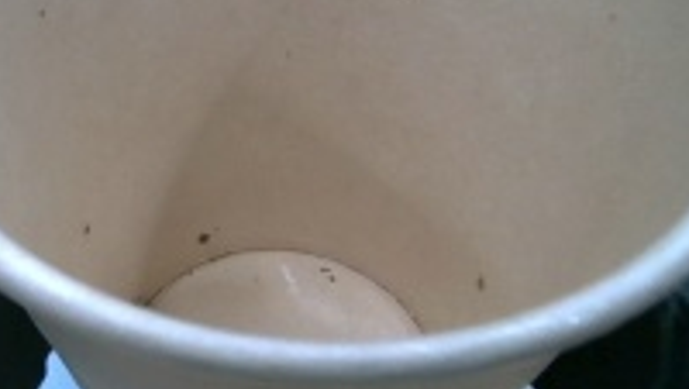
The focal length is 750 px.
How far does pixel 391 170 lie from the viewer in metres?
0.133

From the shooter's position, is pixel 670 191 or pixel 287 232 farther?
pixel 287 232

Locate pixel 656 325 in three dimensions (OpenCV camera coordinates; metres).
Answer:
(0.029, 0.012, 0.077)

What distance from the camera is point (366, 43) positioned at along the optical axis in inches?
4.42

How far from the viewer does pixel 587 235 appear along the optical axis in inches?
3.39

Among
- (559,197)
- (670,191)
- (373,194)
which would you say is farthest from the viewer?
(373,194)

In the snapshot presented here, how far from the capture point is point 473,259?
121 millimetres

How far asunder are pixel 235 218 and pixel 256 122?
0.030m

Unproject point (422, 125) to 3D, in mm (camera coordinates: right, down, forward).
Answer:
(11, -11, 118)

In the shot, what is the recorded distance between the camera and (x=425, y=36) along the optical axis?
0.342ft

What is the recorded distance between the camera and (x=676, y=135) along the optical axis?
0.240 ft

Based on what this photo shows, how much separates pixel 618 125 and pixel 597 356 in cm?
2.5

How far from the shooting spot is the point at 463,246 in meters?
0.124

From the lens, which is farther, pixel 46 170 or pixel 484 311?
pixel 484 311

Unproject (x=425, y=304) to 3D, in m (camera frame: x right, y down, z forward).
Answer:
(0.014, 0.020, 0.145)

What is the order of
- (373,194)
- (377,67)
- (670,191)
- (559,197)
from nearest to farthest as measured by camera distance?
(670,191)
(559,197)
(377,67)
(373,194)

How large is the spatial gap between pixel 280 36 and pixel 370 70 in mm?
15

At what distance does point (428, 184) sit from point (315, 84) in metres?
0.025

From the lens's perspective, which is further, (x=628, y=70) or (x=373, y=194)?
(x=373, y=194)

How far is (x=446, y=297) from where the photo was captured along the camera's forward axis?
0.136 meters

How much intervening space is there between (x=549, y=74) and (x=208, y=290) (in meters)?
0.088

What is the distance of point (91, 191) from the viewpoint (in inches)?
4.12

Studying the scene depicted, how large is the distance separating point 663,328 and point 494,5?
0.041 metres
